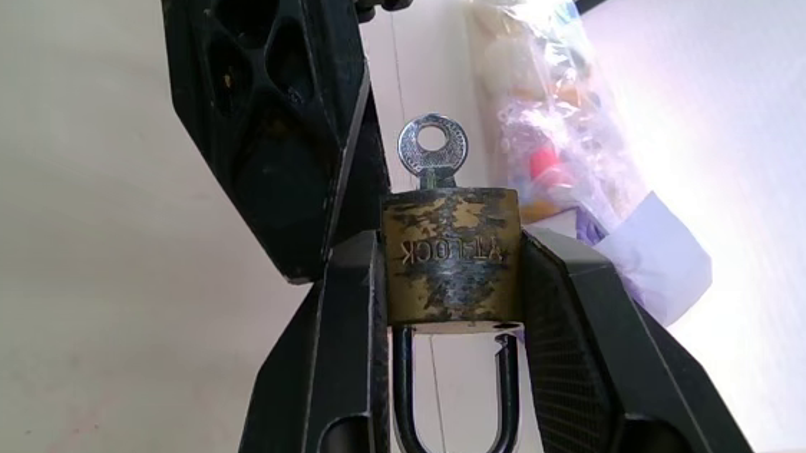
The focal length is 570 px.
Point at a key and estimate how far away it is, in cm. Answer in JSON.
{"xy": [435, 152], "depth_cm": 10.0}
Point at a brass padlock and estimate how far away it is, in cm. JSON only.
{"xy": [452, 254], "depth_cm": 9.3}
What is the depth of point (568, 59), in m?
0.519
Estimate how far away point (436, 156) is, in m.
0.100
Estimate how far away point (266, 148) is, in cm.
8.6
